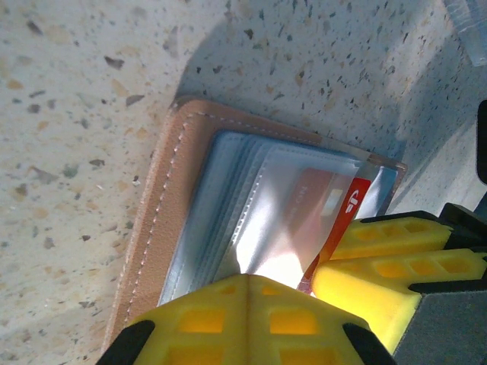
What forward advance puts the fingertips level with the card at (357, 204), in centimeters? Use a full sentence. Only counting the approach direction, the card at (357, 204) is forward of the fingertip plane by 3.7 centimeters.
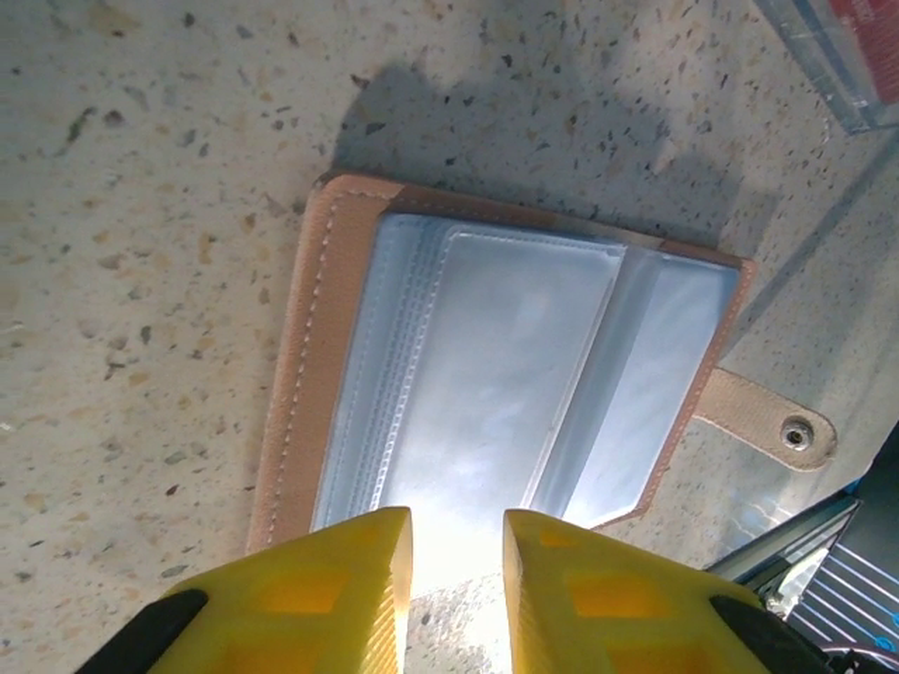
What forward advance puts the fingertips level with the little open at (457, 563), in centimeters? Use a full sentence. Only counting the approach direction, the little open at (457, 563) is forward of the fingertip plane by 3.1 centimeters.
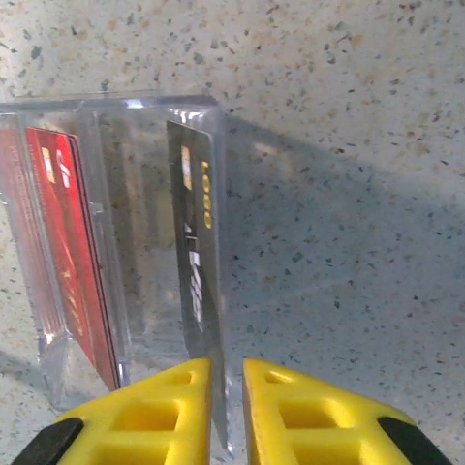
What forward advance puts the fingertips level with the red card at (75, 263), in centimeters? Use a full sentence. Only counting the approach direction, the red card at (75, 263) is forward of the fingertip plane by 3.6 centimeters.
